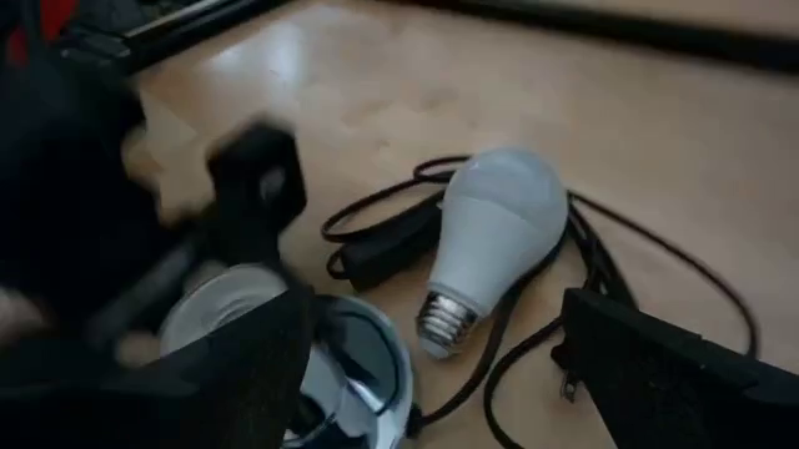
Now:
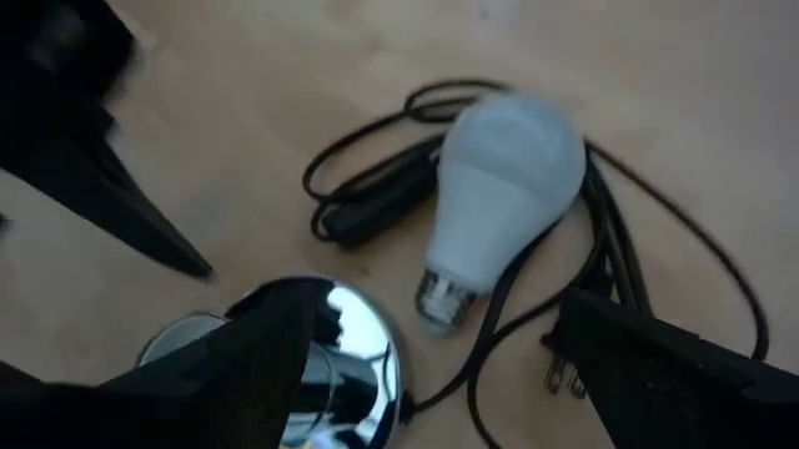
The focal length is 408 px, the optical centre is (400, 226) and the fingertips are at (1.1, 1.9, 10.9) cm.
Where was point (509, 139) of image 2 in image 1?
[504, 179]
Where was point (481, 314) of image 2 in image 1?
[484, 335]
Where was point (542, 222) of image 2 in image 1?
[536, 245]
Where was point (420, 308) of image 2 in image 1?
[423, 327]
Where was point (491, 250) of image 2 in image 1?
[491, 268]
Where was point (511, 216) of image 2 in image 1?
[508, 237]
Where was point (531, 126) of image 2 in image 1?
[522, 169]
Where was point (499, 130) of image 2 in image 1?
[495, 173]
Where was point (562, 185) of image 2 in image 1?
[550, 211]
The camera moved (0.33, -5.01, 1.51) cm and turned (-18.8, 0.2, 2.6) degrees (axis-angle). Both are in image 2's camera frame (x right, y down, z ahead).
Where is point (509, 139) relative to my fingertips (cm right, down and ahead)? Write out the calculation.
In image 1: (504, 179)
Lens distortion: small
With the camera's turn undone = (504, 179) rotated by (18.8, -0.2, -2.6) degrees = (507, 27)
Disparity in y = 27 - 139 = -112 px
Pixels from centre = 27 - 226 = -199 px
Depth = (focal length * move down - pixels from centre * move ahead) / disparity = (408 * (-5.01) - (-199) * 1.51) / (-112) = (-2044.08 - (-300.49)) / (-112) = -1743.59 / (-112) = 15.6 cm
Right of the camera = (x - centre x) * depth / focal length = (509 - 400) * 15.6 / 408 = 4.2 cm
Down from the camera = (y - centre y) * depth / focal length = (139 - 226) * 15.6 / 408 = -3.3 cm
From the fingertips = (right, down, depth) - fingertips = (4.2, -3.3, 15.6) - (1.1, 1.9, 10.9) = (3.1, -5.2, 4.7) cm
Between the fingers? no
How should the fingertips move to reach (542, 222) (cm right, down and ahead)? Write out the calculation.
In image 1: (536, 245)
Lens distortion: small
With the camera's turn undone = (536, 245) rotated by (18.8, -0.2, -2.6) degrees = (538, 101)
Disparity in y = 101 - 222 = -121 px
Pixels from centre = 101 - 226 = -125 px
Depth = (focal length * move down - pixels from centre * move ahead) / disparity = (408 * (-5.01) - (-125) * 1.51) / (-121) = (-2044.08 - (-188.75)) / (-121) = -1855.33 / (-121) = 15.3 cm
Right of the camera = (x - centre x) * depth / focal length = (542 - 400) * 15.3 / 408 = 5.3 cm
Down from the camera = (y - centre y) * depth / focal length = (222 - 226) * 15.3 / 408 = -0.1 cm
From the fingertips = (right, down, depth) - fingertips = (5.3, -0.1, 15.3) - (1.1, 1.9, 10.9) = (4.2, -2.0, 4.4) cm
Between the fingers? no
